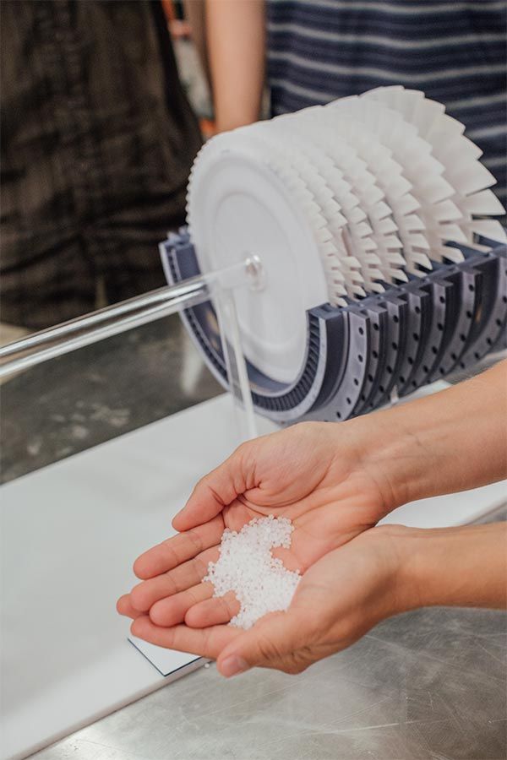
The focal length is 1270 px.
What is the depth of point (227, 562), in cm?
80.0
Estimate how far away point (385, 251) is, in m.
0.94
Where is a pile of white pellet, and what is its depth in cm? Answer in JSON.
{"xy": [254, 569], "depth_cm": 80.2}
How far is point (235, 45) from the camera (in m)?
1.22
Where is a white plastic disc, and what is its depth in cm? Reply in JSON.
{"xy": [265, 233], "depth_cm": 97.7}
